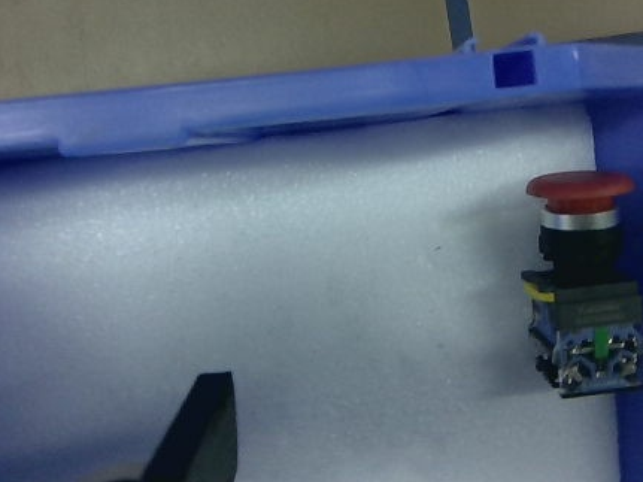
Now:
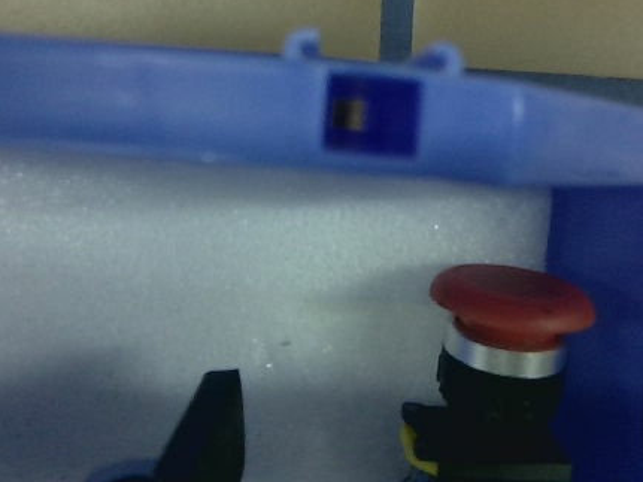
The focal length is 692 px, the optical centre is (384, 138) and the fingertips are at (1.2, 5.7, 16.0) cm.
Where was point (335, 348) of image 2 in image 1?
[469, 246]
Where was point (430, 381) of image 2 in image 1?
[535, 257]
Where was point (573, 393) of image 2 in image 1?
[628, 240]
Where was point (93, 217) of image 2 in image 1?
[301, 189]
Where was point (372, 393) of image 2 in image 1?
[498, 272]
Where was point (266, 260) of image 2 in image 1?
[414, 197]
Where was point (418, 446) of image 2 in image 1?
[539, 287]
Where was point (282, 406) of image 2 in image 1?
[442, 290]
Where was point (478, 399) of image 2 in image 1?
[570, 250]
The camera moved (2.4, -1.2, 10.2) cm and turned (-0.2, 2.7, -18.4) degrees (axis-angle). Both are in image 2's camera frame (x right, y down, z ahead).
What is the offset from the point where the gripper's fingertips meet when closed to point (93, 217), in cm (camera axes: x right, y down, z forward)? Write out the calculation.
In image 1: (301, 189)
Lens distortion: small
With the camera's turn undone = (301, 189) rotated by (0.2, -2.7, 18.4) degrees = (257, 153)
Parallax in x = 257 − 93 = 164 px
Pixels from centre = 257 − 384 = -127 px
Depth = (focal length × move right − pixels from centre × move ahead) ÷ parallax = (692 × 2.4 − (-127) × 10.2) ÷ 164 = (1660.8 − (-1295.4)) ÷ 164 = 2956.2 ÷ 164 = 18.0 cm
Right of the camera = (x − centre x) × depth ÷ focal length = (93 − 384) × 18.0 ÷ 692 = -7.6 cm
Down from the camera = (y − centre y) × depth ÷ focal length = (217 − 138) × 18.0 ÷ 692 = 2.1 cm
From the fingertips = (right, down, depth) − fingertips = (-7.6, 2.1, 18.0) − (1.2, 5.7, 16.0) = (-8.8, -3.6, 2.0) cm
Between the fingers? no
